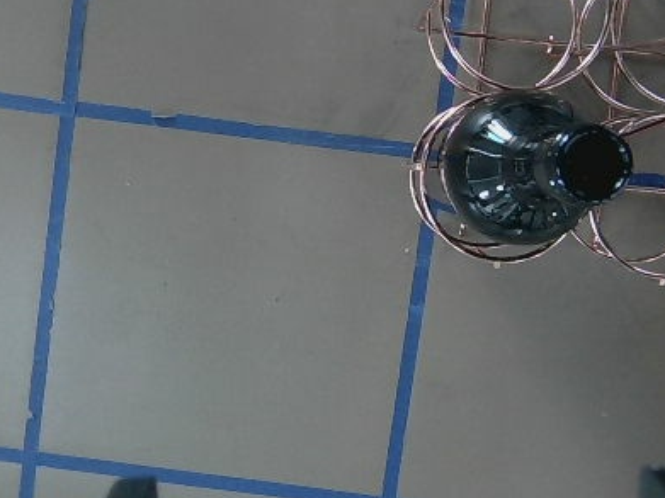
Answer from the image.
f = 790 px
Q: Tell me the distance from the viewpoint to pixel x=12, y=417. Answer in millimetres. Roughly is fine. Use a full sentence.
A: In camera coordinates, pixel x=12, y=417 has a depth of 541 mm.
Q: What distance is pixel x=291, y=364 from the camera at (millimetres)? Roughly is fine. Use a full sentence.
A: Along the camera's viewing axis, pixel x=291, y=364 is 531 mm out.
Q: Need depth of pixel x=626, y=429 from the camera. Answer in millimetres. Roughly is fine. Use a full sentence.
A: By my estimate, pixel x=626, y=429 is 531 mm from the camera.
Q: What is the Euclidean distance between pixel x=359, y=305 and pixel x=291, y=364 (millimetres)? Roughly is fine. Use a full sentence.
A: The straight-line distance between pixel x=359, y=305 and pixel x=291, y=364 is 61 mm.
